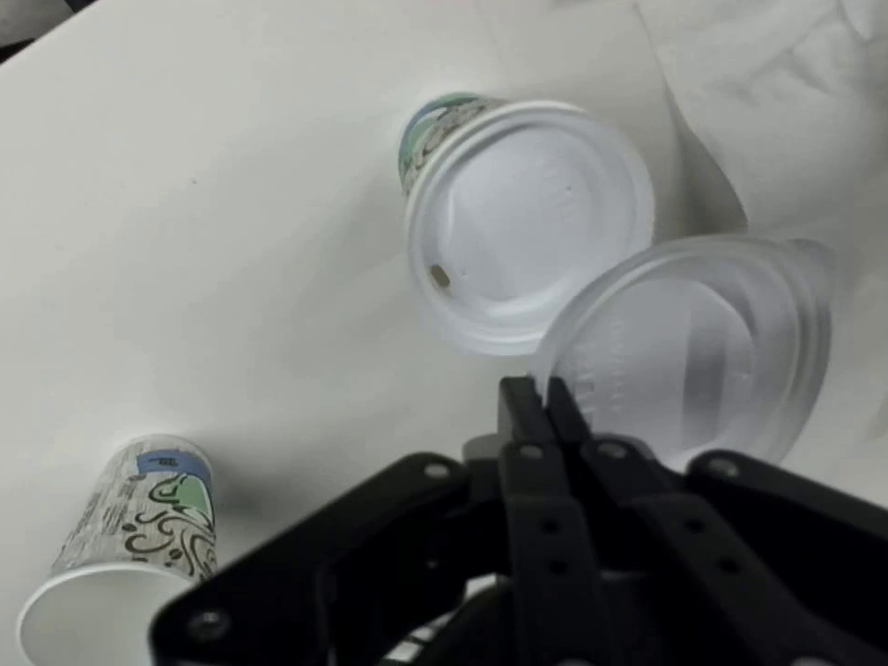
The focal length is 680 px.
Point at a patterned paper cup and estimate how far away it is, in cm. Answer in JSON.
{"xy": [140, 544], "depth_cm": 28.6}
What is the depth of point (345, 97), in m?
0.323
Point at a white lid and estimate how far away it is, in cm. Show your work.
Pixel: (531, 211)
Edges: (423, 306), (615, 129)
Span in pixels = √((615 - 423)² + (306 - 129)²) = 261 px
Real span ≈ 9.0 cm
Depth = focal length · real span / span in pixels = 680 · 9.0 / 261 = 23.4 cm
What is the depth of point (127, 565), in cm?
27.0
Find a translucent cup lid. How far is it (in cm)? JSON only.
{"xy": [634, 339], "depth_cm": 18.6}
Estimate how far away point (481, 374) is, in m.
0.415
